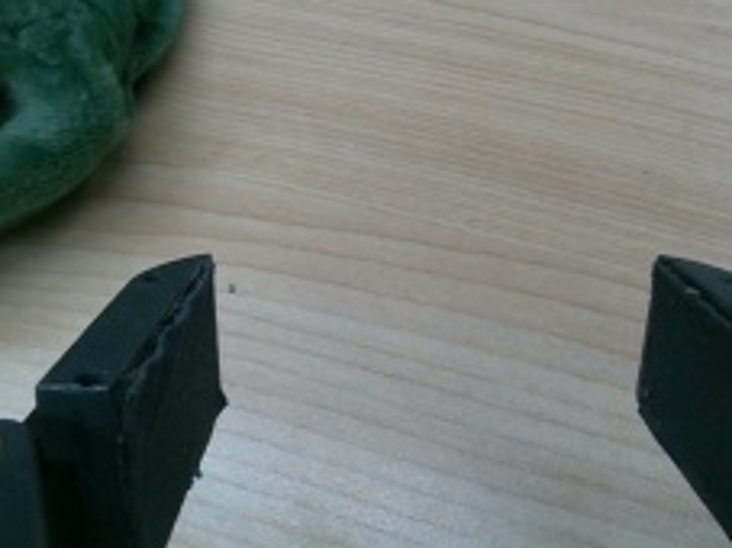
What depth would a depth sensor at the camera report for point [253, 269]? A rough figure will do.
Answer:
Roughly 7in.
what's the real distance point [520, 240] to point [691, 72]
A rough figure will do.
Answer:
Straight line: 3in.
How far does the camera sit from point [111, 91]? A rough figure will do.
Answer:
Point [111, 91] sits about 7in away.
